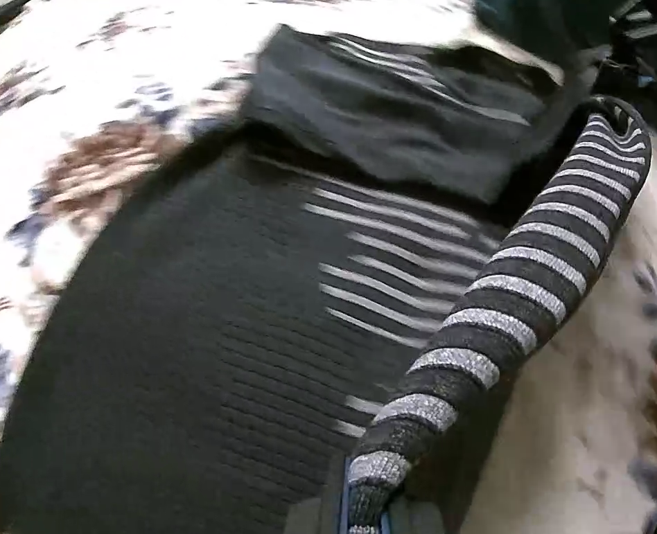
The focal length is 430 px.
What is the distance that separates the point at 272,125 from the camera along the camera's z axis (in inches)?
14.32

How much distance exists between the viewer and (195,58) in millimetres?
475

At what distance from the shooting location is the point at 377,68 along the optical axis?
1.418 ft

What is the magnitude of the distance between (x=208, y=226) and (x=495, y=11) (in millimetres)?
533

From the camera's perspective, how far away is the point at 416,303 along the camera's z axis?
10.84 inches

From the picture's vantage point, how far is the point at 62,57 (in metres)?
0.517

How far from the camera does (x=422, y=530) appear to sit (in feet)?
0.248

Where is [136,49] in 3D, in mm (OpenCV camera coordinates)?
(-272, -320, 500)

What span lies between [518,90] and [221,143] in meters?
0.344

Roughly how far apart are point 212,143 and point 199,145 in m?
0.011

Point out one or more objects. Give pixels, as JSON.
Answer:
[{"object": "floral bedspread", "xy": [7, 158]}]

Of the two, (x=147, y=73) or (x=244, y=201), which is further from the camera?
(x=147, y=73)

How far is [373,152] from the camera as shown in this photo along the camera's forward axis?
1.160 ft

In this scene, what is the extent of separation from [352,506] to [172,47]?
1.938ft

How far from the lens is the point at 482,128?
1.251 ft

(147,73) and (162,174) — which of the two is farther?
(147,73)

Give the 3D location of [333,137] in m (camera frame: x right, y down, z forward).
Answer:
(0.003, -0.115, 0.360)
